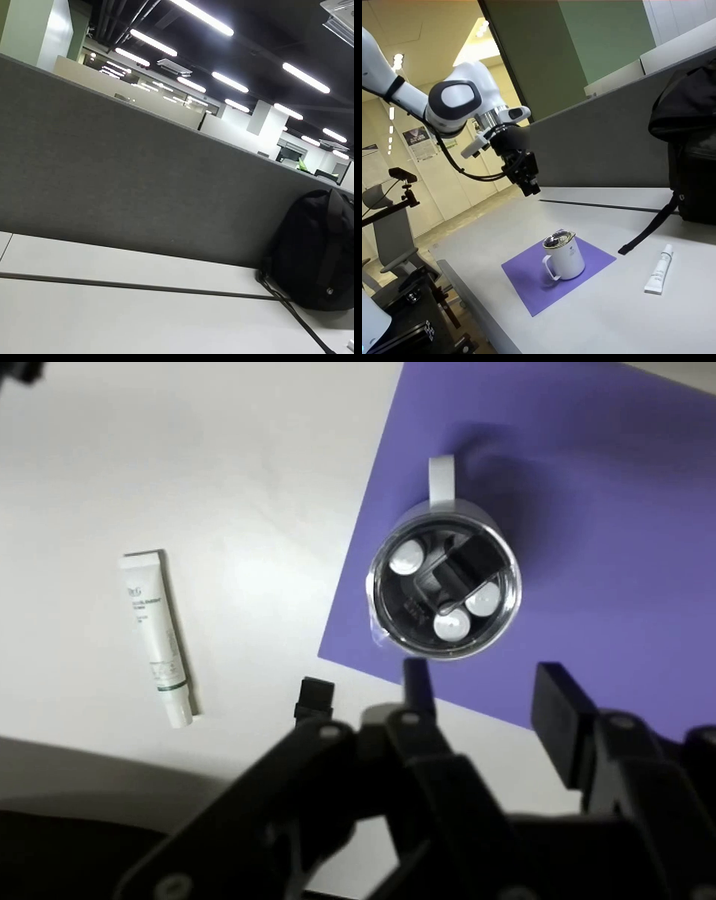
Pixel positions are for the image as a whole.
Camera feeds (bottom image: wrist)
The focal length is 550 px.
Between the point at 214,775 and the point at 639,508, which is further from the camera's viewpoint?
the point at 214,775

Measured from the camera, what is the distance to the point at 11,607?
46.7 centimetres

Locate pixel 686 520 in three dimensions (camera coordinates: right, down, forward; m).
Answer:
(0.224, -0.075, 0.362)

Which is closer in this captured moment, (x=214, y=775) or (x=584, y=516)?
(x=584, y=516)

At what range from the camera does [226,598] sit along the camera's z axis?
0.434 m

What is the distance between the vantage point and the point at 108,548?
436 millimetres

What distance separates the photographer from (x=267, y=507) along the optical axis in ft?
1.330

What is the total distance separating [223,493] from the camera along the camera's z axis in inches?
16.02

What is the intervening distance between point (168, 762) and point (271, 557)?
0.708 feet

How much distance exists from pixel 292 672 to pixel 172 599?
4.36 inches

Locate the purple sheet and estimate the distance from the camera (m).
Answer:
(651,549), 0.372 m

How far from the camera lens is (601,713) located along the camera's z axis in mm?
129

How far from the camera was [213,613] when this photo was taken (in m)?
0.440

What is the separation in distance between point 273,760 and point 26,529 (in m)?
0.423

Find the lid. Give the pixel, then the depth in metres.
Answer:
(447, 581), 0.305 metres

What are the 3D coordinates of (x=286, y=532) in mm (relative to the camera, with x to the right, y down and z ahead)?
(-52, -73, 409)

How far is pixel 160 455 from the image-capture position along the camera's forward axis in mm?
405

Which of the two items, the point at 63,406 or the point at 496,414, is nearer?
the point at 496,414

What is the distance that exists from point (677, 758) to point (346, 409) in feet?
1.055
